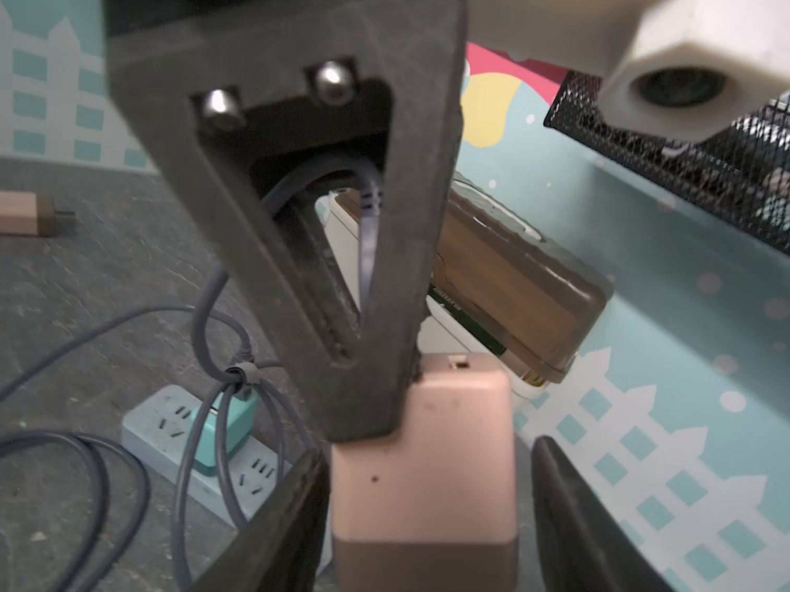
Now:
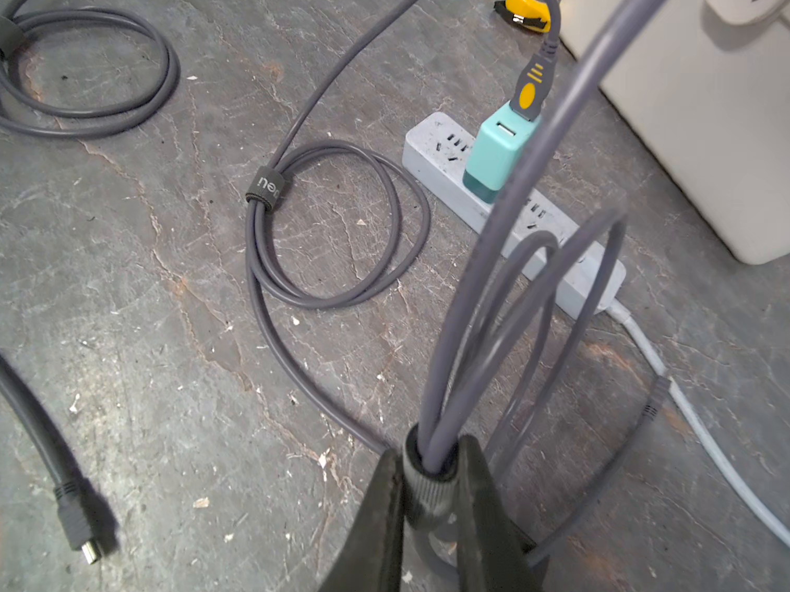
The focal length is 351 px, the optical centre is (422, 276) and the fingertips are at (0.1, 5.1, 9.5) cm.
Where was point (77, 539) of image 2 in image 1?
out of view
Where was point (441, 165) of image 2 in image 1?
[161, 444]
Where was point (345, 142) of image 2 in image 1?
[43, 431]
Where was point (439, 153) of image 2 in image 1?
[161, 431]
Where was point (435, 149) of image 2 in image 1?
[158, 428]
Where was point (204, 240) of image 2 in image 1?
out of view
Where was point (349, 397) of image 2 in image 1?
out of view
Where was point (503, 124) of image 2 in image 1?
[217, 408]
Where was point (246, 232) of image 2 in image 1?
out of view
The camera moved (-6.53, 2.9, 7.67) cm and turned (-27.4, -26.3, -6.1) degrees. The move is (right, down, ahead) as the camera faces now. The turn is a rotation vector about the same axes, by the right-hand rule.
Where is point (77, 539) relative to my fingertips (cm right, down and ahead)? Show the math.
Match in image 1: out of view, so can't triangulate
Depth ≈ 14.3 cm
Right of the camera ≈ -14.1 cm
Down from the camera ≈ 10.0 cm
Offset = (right, down, depth) - fingertips = (-14.1, 10.0, 14.3) - (0.1, 5.1, 9.5) = (-14.2, 4.9, 4.8) cm
Is that point where the fingertips would close? no
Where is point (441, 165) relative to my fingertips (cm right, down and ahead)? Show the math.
Match in image 1: (161, 444)
Lens distortion: small
With the camera's turn undone = (161, 444) rotated by (27.4, 26.3, 6.1) degrees = (365, 236)
Shift in x = 365 - 441 = -76 px
Pixels from centre = 365 - 422 = -57 px
Depth = (focal length · move right - pixels from centre · move ahead) / shift = (351 · (-6.53) - (-57) · 7.67) / (-76) = (-2292.03 - (-437.19)) / (-76) = -1854.84 / (-76) = 24.4 cm
Right of the camera ≈ 1.3 cm
Down from the camera ≈ -7.2 cm
Offset = (right, down, depth) - fingertips = (1.3, -7.2, 24.4) - (0.1, 5.1, 9.5) = (1.2, -12.3, 14.9) cm
Is that point where the fingertips would close? no
